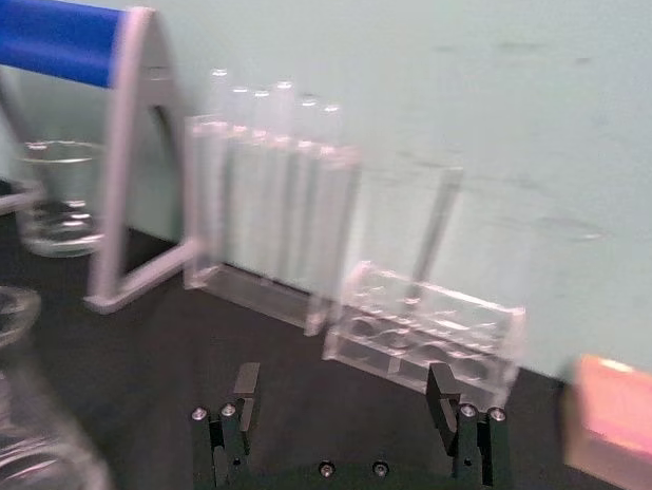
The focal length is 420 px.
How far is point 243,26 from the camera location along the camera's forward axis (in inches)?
16.00

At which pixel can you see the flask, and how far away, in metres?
(22, 413), 0.296 metres

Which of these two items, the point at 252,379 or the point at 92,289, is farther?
the point at 92,289

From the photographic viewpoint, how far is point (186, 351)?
1.223 feet

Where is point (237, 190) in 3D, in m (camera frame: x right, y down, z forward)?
(-0.100, -0.062, 0.471)

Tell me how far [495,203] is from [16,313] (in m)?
0.453

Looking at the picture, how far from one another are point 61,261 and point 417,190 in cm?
40.0

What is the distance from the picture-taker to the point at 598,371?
0.346m

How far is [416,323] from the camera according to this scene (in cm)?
42.6

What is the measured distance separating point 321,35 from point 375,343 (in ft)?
0.966

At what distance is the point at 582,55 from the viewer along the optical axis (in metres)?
0.306

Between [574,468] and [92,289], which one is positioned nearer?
[574,468]

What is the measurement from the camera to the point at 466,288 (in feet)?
1.350

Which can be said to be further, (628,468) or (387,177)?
(387,177)

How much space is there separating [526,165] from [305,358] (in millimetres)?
258

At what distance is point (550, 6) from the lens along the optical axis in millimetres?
304

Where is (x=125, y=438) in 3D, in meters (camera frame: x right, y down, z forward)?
(-0.141, 0.136, 0.289)

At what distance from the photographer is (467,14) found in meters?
0.326
